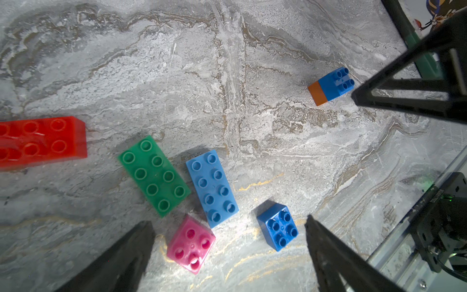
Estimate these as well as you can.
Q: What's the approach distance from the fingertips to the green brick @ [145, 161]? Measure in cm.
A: 5.8 centimetres
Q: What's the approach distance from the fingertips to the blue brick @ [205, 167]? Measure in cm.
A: 6.9 centimetres
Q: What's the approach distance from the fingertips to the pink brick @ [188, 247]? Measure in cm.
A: 2.5 centimetres
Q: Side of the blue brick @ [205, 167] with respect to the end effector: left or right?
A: left
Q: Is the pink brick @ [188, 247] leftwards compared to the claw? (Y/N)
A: Y
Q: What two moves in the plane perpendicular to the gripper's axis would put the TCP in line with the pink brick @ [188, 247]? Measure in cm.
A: left 3.6 centimetres / down 5.7 centimetres
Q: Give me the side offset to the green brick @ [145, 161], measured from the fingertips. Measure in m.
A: left 0.075 metres
